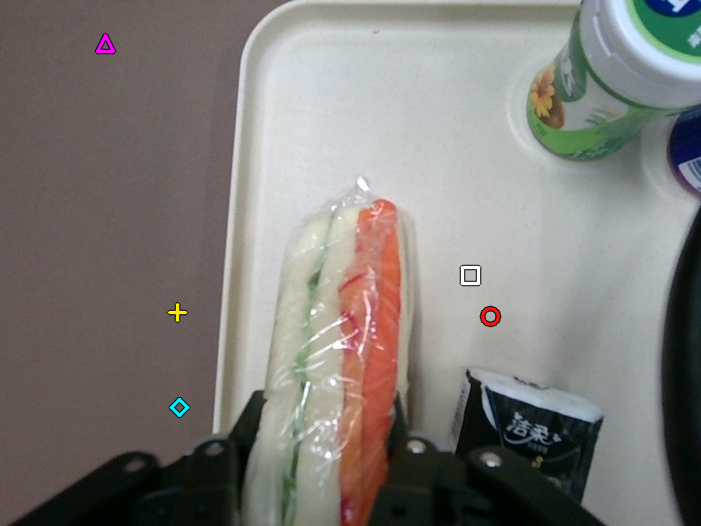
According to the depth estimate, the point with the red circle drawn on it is 195 mm from the camera.
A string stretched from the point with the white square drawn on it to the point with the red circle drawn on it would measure 21 mm.
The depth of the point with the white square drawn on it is 197 mm.
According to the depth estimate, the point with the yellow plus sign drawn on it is 214 mm from the camera.
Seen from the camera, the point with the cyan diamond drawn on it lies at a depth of 212 mm.
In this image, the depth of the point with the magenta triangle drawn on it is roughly 223 mm.
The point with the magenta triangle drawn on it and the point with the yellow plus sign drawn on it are 149 mm apart.
